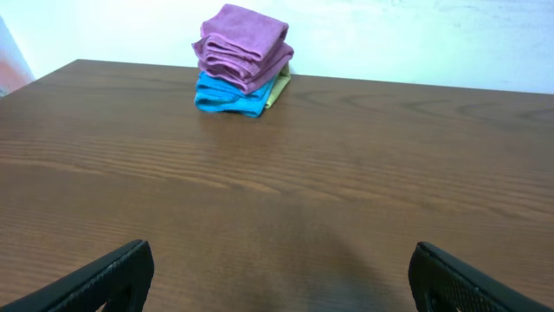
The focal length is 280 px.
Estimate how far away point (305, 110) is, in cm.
48.3
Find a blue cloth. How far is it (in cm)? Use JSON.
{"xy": [220, 98], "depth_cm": 45.2}
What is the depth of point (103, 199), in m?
0.315
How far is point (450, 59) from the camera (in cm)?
56.8
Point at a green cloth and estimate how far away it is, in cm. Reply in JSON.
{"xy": [273, 94], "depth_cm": 50.2}
